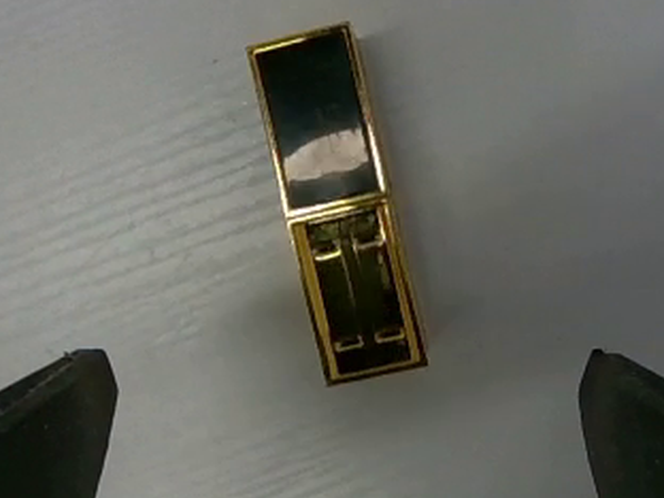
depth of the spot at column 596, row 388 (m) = 0.14
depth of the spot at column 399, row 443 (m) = 0.20
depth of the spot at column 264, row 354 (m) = 0.20
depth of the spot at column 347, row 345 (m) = 0.18
